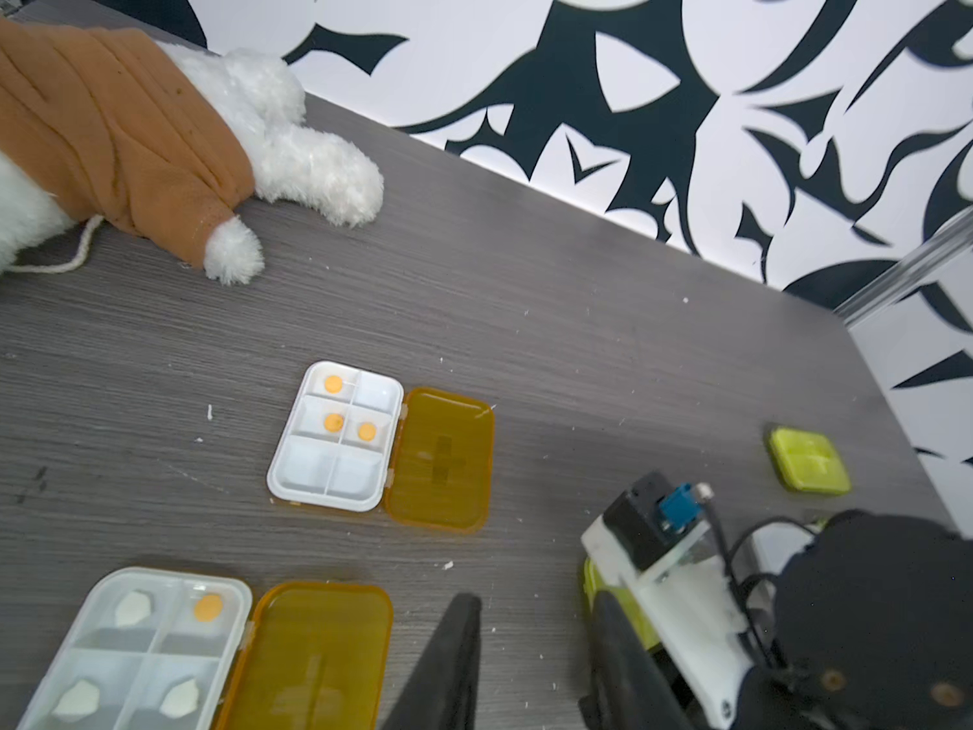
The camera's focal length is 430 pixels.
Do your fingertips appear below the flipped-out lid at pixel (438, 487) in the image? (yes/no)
yes
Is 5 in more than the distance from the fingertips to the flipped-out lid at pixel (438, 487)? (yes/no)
no
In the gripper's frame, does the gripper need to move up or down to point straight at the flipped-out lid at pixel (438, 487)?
down
